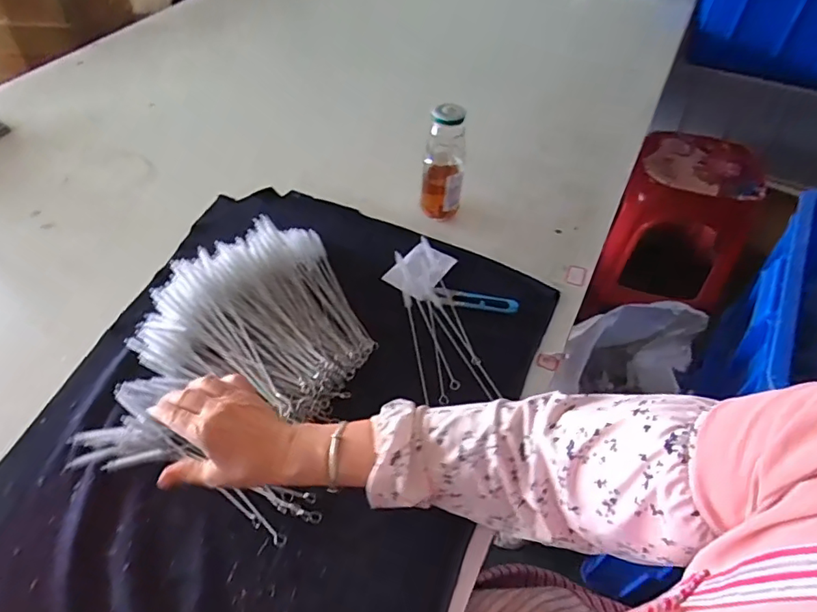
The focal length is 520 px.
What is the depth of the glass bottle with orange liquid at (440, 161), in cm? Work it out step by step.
Edges: (449, 103), (438, 220)
Actual span ≈ 16.9 cm
Apparent span = √((449 − 438)² + (220 − 103)²) = 118 px
Distance from the camera = focal length × actual span ÷ apparent span = 520 × 16.9 ÷ 118 = 74.5 cm
